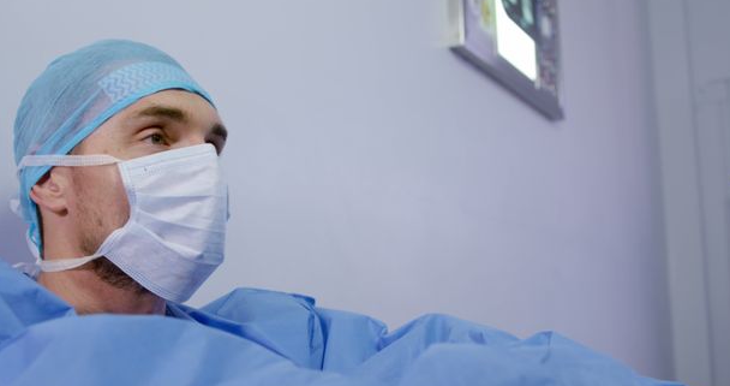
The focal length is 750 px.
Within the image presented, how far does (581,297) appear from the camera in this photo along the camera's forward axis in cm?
221

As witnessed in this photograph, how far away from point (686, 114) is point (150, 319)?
309 centimetres

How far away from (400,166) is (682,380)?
2.29 meters

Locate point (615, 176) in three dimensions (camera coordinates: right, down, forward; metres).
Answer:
(0.91, -0.06, 2.74)

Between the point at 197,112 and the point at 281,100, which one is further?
the point at 281,100

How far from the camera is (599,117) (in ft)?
8.66

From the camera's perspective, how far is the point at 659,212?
3.25 m

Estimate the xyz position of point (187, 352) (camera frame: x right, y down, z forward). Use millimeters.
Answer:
(-128, 115, 541)

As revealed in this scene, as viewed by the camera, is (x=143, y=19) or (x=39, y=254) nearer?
(x=39, y=254)

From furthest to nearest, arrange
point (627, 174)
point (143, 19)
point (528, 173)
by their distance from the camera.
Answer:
point (627, 174), point (528, 173), point (143, 19)

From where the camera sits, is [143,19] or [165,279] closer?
[165,279]

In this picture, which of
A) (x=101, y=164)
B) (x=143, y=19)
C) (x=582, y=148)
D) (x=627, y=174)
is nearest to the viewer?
(x=101, y=164)

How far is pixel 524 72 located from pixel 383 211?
30.1 inches

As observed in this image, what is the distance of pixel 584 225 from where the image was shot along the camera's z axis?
90.4 inches

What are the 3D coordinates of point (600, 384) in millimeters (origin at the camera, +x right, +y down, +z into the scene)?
(195, 158, 620)

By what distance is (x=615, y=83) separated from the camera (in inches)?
114

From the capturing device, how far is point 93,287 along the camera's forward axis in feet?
2.67

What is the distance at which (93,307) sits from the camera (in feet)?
2.68

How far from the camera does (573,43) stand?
8.06 ft

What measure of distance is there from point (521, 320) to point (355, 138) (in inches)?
29.7

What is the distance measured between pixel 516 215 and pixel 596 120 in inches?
36.0

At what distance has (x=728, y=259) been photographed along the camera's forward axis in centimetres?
304

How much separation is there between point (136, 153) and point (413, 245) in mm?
709
